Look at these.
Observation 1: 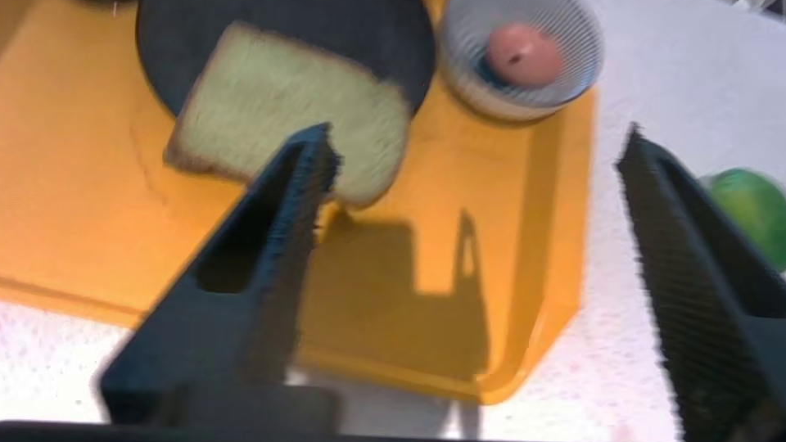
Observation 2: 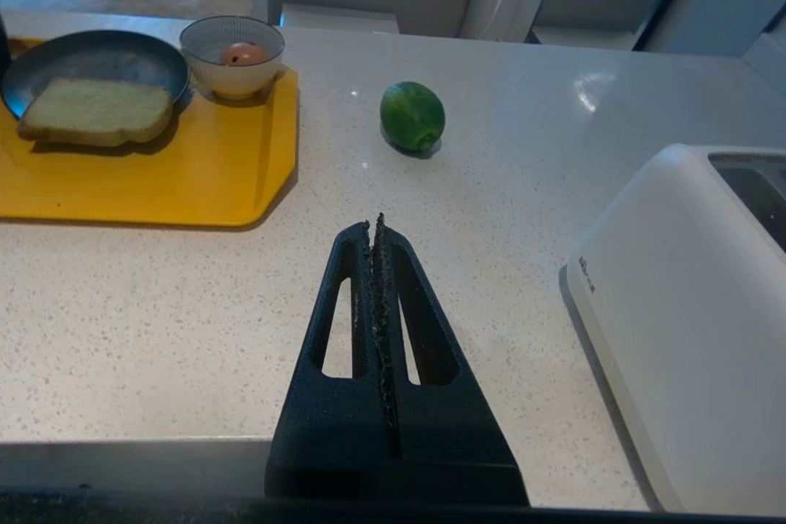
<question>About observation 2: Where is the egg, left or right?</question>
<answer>left</answer>
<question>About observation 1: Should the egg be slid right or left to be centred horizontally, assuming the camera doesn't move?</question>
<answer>left</answer>
